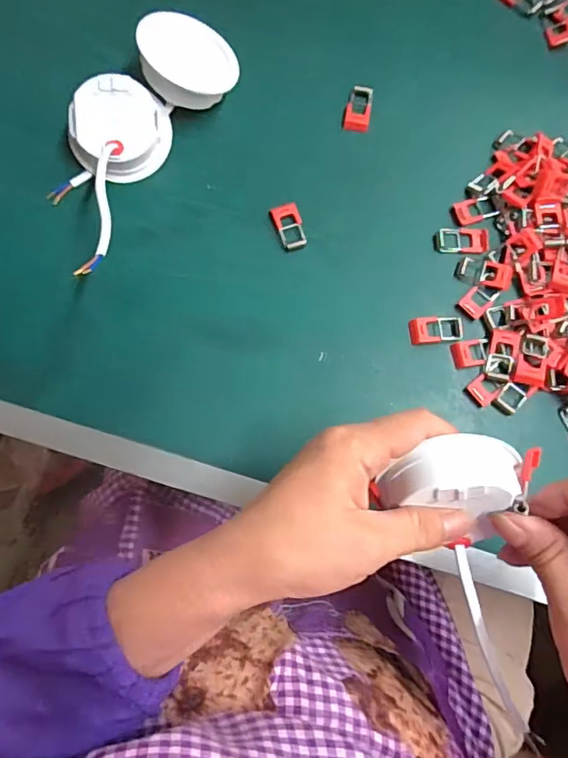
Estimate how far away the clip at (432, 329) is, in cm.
34.5
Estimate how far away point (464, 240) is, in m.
0.360
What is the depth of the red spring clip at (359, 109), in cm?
38.2
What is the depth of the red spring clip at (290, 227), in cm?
36.0
